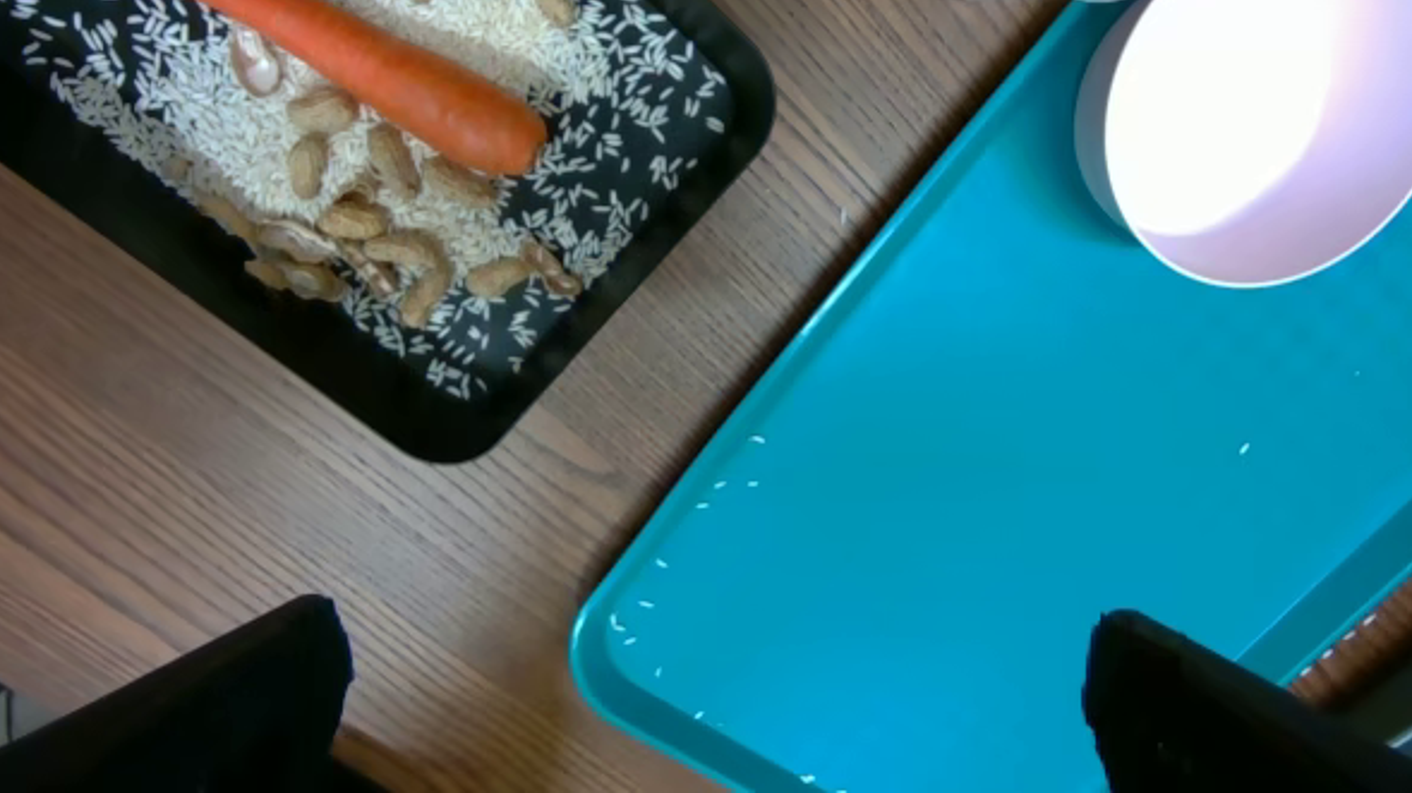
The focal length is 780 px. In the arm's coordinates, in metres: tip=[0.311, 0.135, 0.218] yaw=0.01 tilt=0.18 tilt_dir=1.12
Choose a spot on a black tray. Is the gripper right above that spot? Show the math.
Black tray: pixel (10, 120)
Going straight down, the gripper lands at: (671, 285)
Offset right in the image ≈ -0.222 m
Offset up in the image ≈ 0.060 m
Image right, in the arm's axes = (cos(yaw), sin(yaw)) = (cos(0.01), sin(0.01)) = (1.000, 0.010)
Image up, in the arm's axes = (-sin(yaw), cos(yaw)) = (-0.010, 1.000)
Move = offset right × image right + offset up × image up = -0.222 × (1.000, 0.010) + 0.060 × (-0.010, 1.000) = (-0.223, 0.058) m
New position = tip + move = (0.311, 0.135) + (-0.223, 0.058) = (0.088, 0.193) m
Length of the move = √((-0.223)² + 0.058²) = 0.230 m
Lined up (within 0.02 m)? 0.230 ≥ 0.02, so no
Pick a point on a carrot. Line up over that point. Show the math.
Carrot: pixel (432, 97)
Going straight down, the gripper lands at: (671, 285)
Offset right in the image ≈ -0.079 m
Offset up in the image ≈ 0.069 m
Image right, in the arm's axes = (cos(yaw), sin(yaw)) = (cos(0.01), sin(0.01)) = (1.000, 0.010)
Image up, in the arm's axes = (-sin(yaw), cos(yaw)) = (-0.010, 1.000)
Move = offset right × image right + offset up × image up = -0.079 × (1.000, 0.010) + 0.069 × (-0.010, 1.000) = (-0.080, 0.068) m
New position = tip + move = (0.311, 0.135) + (-0.080, 0.068) = (0.231, 0.203) m
Length of the move = √((-0.080)² + 0.068²) = 0.105 m
Already lined up (within 0.02 m)? 0.105 ≥ 0.02, so no
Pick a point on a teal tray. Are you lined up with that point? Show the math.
Teal tray: pixel (1048, 437)
Going straight down, the gripper lands at: (671, 285)
Offset right in the image ≈ 0.163 m
Offset up in the image ≈ -0.067 m
Image right, in the arm's axes = (cos(yaw), sin(yaw)) = (cos(0.01), sin(0.01)) = (1.000, 0.010)
Image up, in the arm's axes = (-sin(yaw), cos(yaw)) = (-0.010, 1.000)
Move = offset right × image right + offset up × image up = 0.163 × (1.000, 0.010) + (-0.067) × (-0.010, 1.000) = (0.164, -0.065) m
New position = tip + move = (0.311, 0.135) + (0.164, -0.065) = (0.475, 0.070) m
Length of the move = √(0.164² + (-0.065)²) = 0.176 m
Lined up (within 0.02 m)? 0.176 ≥ 0.02, so no
